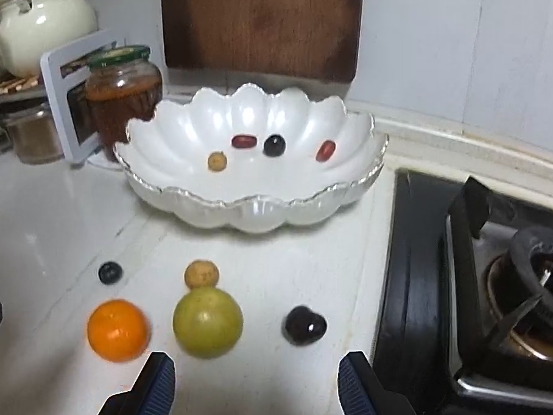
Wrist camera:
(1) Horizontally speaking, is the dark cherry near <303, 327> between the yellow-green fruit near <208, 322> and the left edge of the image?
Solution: no
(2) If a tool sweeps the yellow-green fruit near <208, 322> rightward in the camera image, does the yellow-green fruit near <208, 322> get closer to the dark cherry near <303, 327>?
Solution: yes
